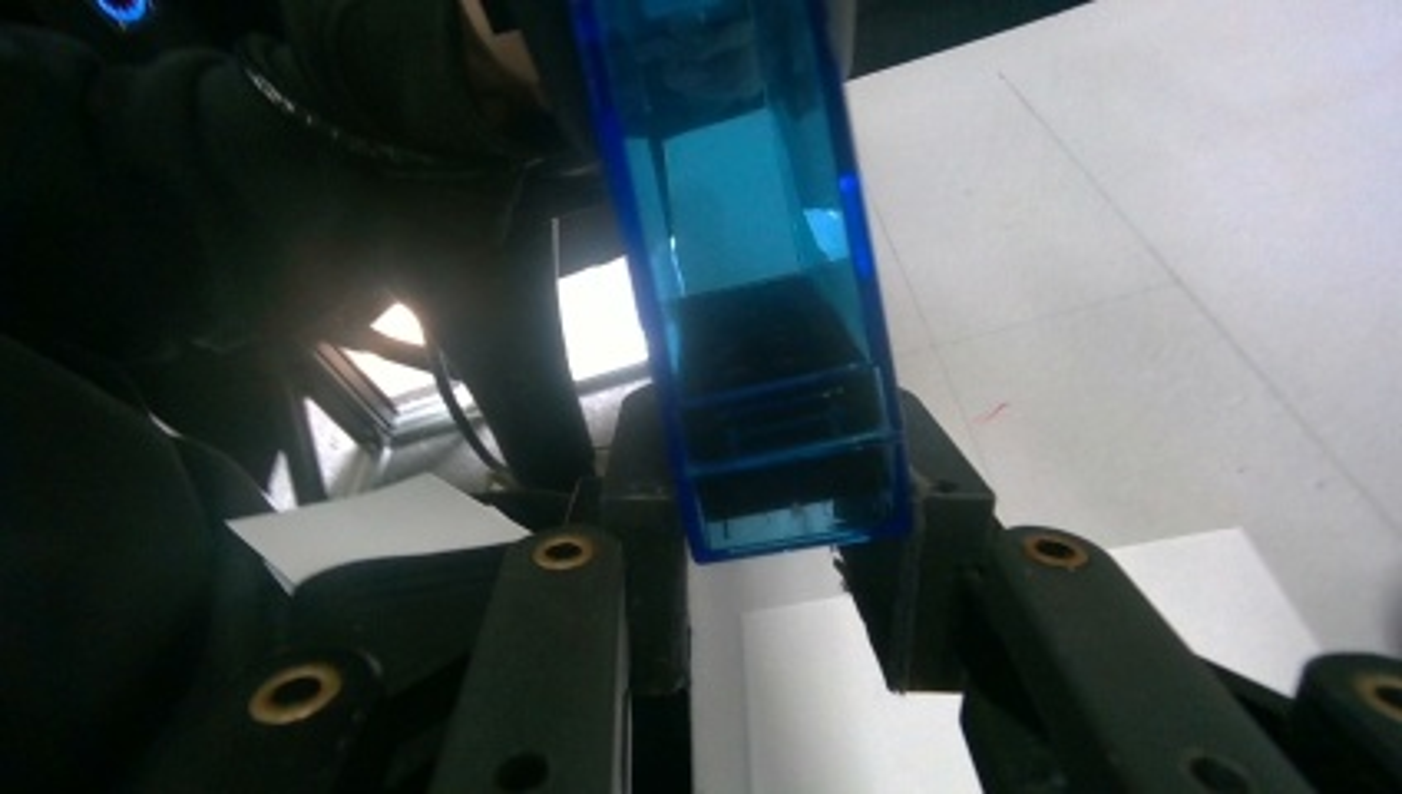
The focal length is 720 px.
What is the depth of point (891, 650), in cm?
8.3
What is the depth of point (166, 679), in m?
0.218
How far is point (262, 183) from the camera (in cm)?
28.3
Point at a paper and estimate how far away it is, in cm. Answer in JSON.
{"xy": [411, 521], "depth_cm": 29.9}
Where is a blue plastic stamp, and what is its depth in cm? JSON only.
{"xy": [722, 127], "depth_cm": 7.8}
